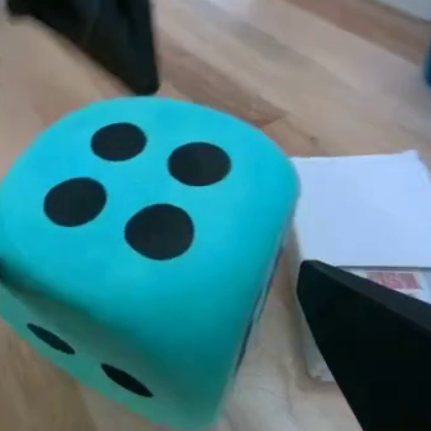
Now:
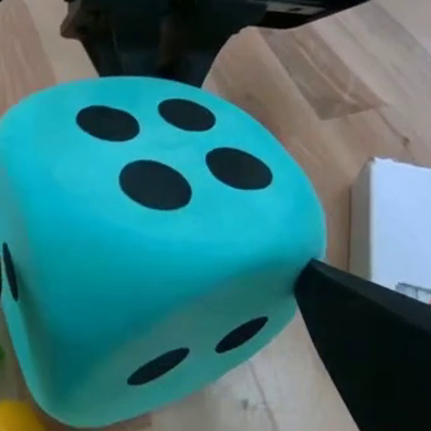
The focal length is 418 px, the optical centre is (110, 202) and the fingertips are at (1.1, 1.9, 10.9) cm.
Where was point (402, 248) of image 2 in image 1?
[332, 232]
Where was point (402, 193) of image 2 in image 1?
[323, 183]
